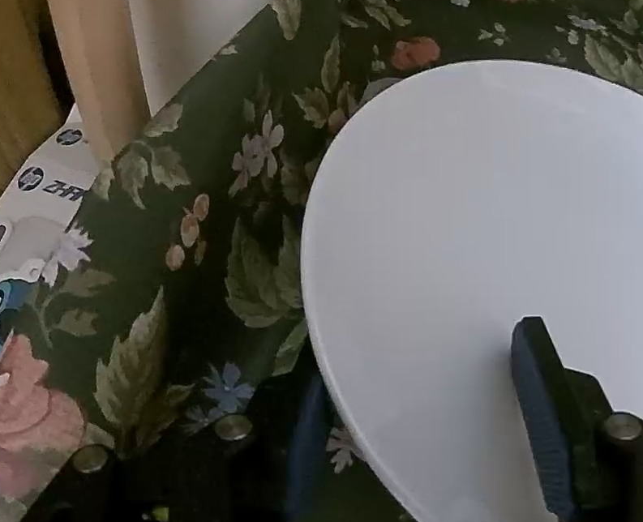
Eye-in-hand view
Point (182, 139) has a depth from the camera of 10.5 cm.
The distance between the lens and point (115, 203) is 9.6 cm.
From the viewpoint of this photo, point (373, 451) is 9.2 cm away.
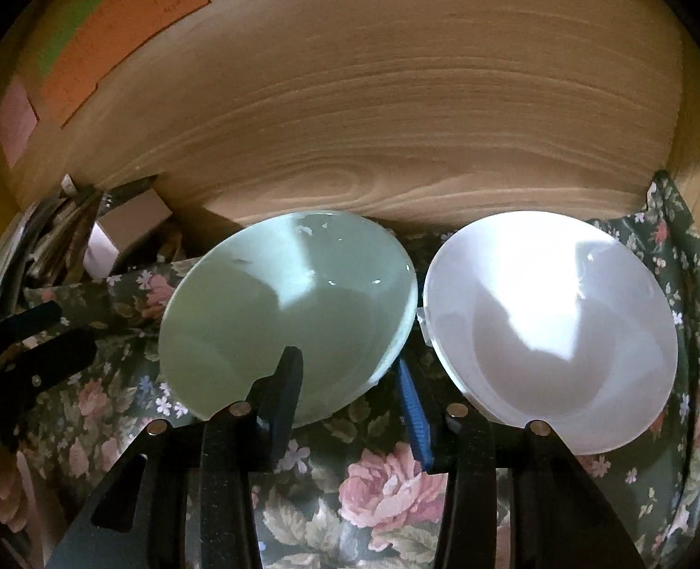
Point (325, 264) has a depth from the camera of 19.1 cm.
The distance between the lens and point (315, 76) is 12.7 cm.
From the viewpoint of this photo, point (504, 507) is 8.8 cm away.
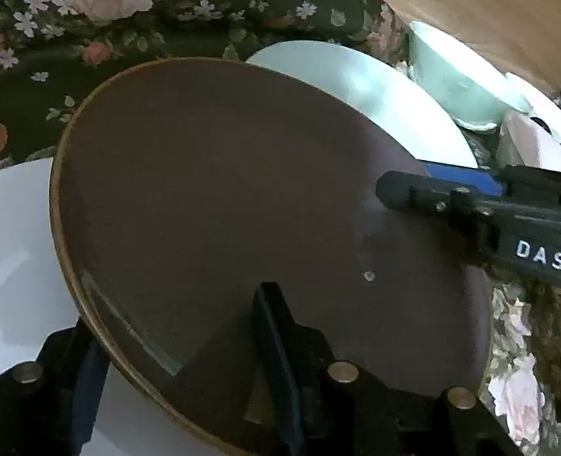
Point (110, 125) has a depth from the camera of 13.3 cm.
The distance between the lens and point (337, 124) is 21.9 cm.
From the viewpoint of this photo, point (94, 375) is 8.7 cm away.
